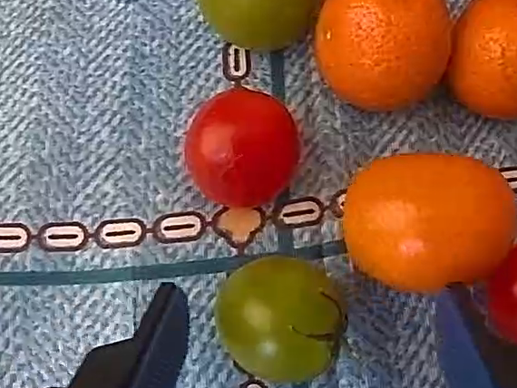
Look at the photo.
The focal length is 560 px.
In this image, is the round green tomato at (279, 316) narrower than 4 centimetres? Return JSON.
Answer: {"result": true}
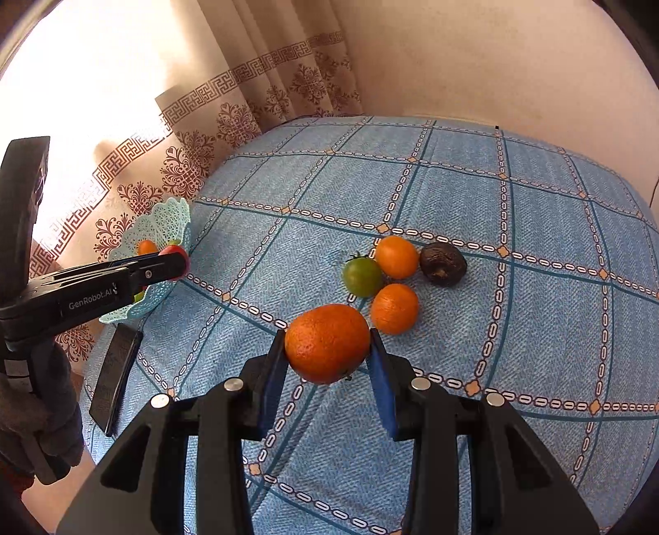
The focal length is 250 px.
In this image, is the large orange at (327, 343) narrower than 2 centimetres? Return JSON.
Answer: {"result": false}
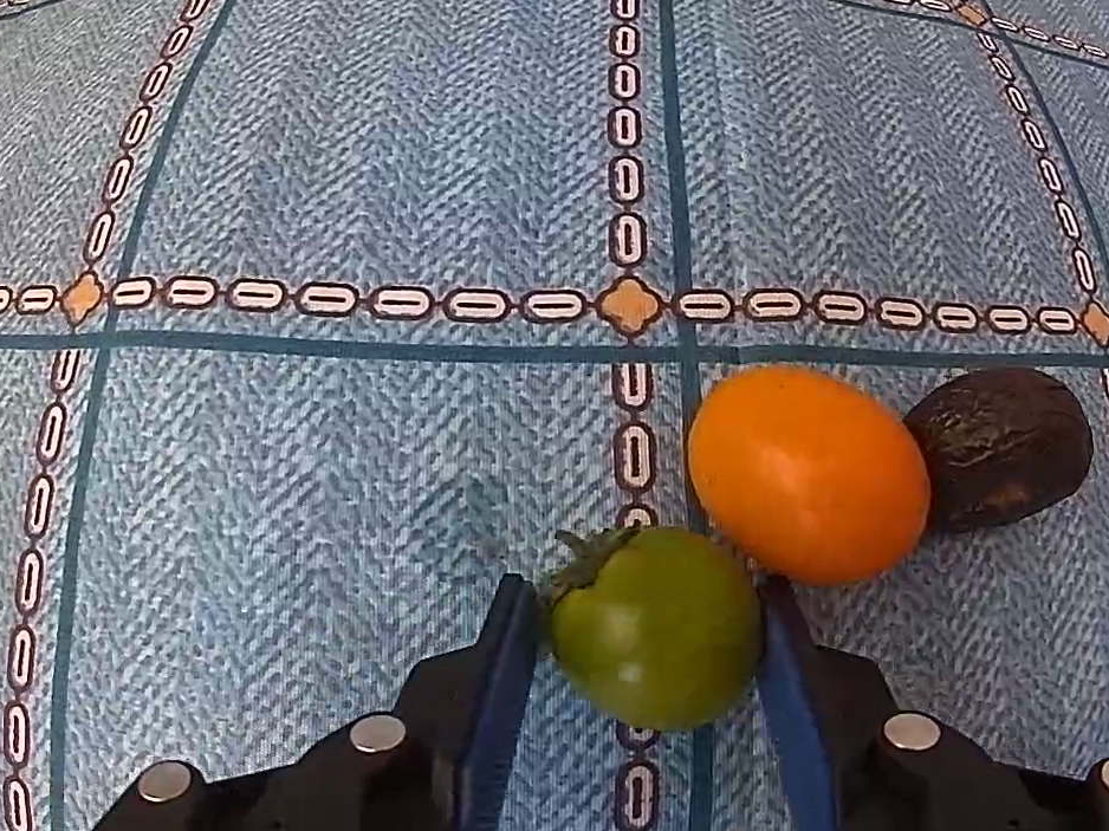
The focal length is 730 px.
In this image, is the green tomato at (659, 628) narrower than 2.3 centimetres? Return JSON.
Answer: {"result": false}
